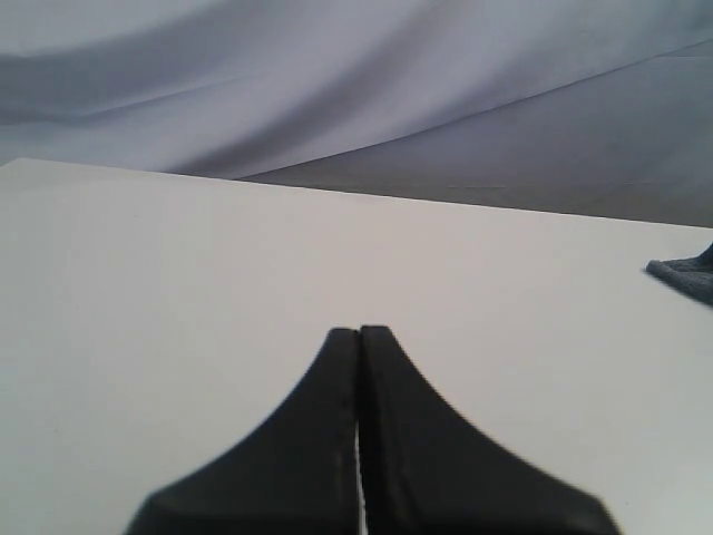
Tell me how far into the scene pixel column 400, row 165 sits, measured from the camera.
A. 16.2 inches
B. 25.3 inches
C. 39.4 inches
D. 61.4 inches
C.
In this image, which is closer: pixel column 340, row 240 or pixel column 259, row 148?
A. pixel column 340, row 240
B. pixel column 259, row 148
A.
please estimate depth for pixel column 364, row 185
A. 164.3 inches
B. 81.5 inches
C. 40.4 inches
D. 20.0 inches
C.
If I drew a straight line from pixel column 524, row 341 to pixel column 400, row 165, how long would it be?
A. 12.0 inches
B. 46.0 inches
C. 90.2 inches
D. 23.5 inches
D.
Which is the more faraway one, pixel column 95, row 498 or pixel column 498, row 461?
A. pixel column 95, row 498
B. pixel column 498, row 461
A.
what's the real distance pixel column 340, row 240 to pixel column 95, row 498
A. 20.3 inches
B. 13.3 inches
C. 30.9 inches
B.
Could you estimate how far pixel column 524, row 341 is from the camera?
A. 25.1 inches
B. 12.4 inches
C. 17.7 inches
D. 8.8 inches
C.
Determine the distance from pixel column 498, row 461 to pixel column 364, row 185.
A. 38.2 inches
B. 17.9 inches
A.
